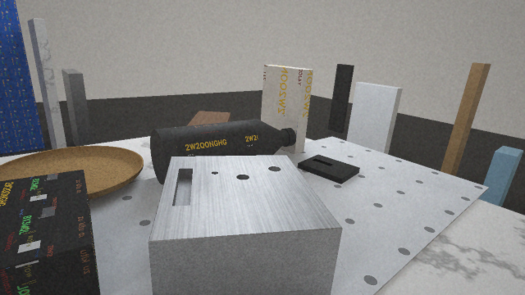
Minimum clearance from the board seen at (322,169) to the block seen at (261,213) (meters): 0.11 m
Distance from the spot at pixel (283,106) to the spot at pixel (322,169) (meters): 0.14 m
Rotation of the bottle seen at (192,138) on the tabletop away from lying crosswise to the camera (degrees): 35°
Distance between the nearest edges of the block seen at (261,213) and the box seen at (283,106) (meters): 0.18 m
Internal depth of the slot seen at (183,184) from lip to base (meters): 0.01 m
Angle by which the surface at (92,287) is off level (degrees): 90°
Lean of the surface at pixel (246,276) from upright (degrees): 0°
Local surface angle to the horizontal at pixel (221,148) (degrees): 71°
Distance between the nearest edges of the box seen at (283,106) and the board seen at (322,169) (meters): 0.04 m
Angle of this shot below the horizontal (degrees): 19°
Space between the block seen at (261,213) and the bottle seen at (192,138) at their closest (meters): 0.04 m
